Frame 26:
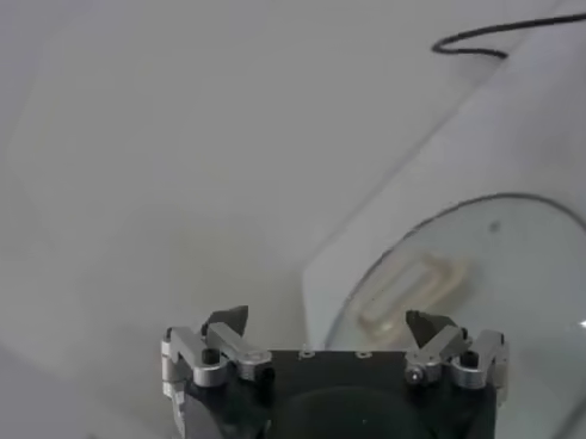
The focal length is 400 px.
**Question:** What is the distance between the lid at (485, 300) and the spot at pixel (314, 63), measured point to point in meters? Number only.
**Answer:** 0.400

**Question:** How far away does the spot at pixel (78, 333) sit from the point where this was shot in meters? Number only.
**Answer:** 0.680

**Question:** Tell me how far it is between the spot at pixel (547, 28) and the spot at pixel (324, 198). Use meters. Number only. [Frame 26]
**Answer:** 0.378

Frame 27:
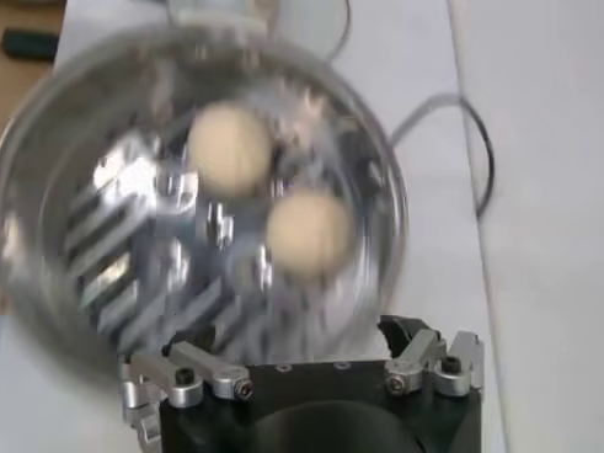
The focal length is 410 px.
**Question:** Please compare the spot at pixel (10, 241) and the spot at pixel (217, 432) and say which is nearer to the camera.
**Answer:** spot at pixel (217, 432)

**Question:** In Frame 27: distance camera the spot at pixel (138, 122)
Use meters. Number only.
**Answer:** 0.363

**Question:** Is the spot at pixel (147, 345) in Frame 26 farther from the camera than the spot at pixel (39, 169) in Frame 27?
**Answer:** yep

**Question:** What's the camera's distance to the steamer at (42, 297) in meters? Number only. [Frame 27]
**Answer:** 0.288

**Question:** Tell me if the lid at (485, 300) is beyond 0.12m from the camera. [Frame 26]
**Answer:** yep

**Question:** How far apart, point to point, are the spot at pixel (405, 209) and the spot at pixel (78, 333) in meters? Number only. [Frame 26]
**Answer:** 0.581

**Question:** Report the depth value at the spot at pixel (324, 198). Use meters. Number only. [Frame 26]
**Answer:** 0.625

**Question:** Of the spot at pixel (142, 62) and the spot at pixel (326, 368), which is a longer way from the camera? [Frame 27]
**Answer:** spot at pixel (142, 62)

